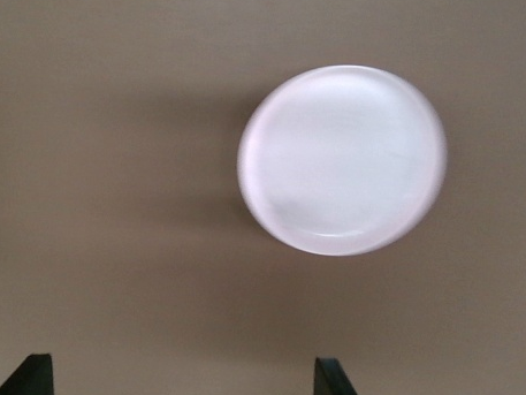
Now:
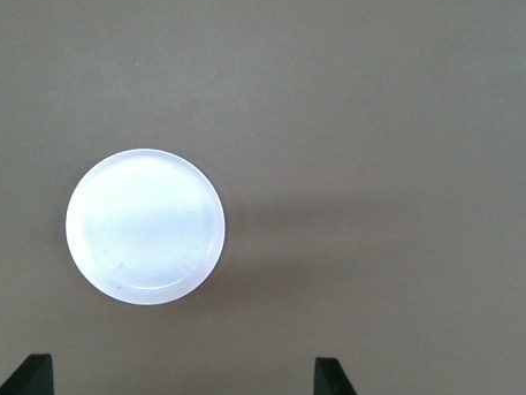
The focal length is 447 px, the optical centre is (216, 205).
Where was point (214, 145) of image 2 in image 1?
[446, 72]
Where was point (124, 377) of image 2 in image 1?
[270, 322]
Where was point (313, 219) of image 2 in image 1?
out of view
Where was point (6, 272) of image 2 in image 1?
[158, 190]
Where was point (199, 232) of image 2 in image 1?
[398, 179]
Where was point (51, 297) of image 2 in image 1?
[205, 226]
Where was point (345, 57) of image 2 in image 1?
out of view
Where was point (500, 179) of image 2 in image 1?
out of view
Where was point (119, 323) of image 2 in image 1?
[276, 266]
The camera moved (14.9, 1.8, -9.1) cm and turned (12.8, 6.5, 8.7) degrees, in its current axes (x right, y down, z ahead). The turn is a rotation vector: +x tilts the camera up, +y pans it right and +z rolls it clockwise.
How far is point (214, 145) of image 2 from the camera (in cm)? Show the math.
Match in image 1: (446, 72)
Lens distortion: small
Without the rotation = (446, 72) rotated by (-12.8, -6.5, -8.7) degrees = (363, 153)
Parallax in x = 363 − 214 = 149 px
Pixels from centre = 363 − 216 = 147 px
Depth = (focal length × move right − pixels from centre × move ahead) ÷ parallax = (447 × 14.9 − 147 × (-9.1)) ÷ 149 = (6660.3 − (-1337.7)) ÷ 149 = 7998 ÷ 149 = 53.7 cm
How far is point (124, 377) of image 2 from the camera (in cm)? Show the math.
Match in image 1: (270, 322)
Lens distortion: small
Without the rotation = (270, 322) rotated by (-12.8, -6.5, -8.7) degrees = (248, 428)
Parallax in x = 248 − 124 = 124 px
Pixels from centre = 248 − 216 = 32 px
Depth = (focal length × move right − pixels from centre × move ahead) ÷ parallax = (447 × 14.9 − 32 × (-9.1)) ÷ 124 = (6660.3 − (-291.2)) ÷ 124 = 6951.5 ÷ 124 = 56.1 cm
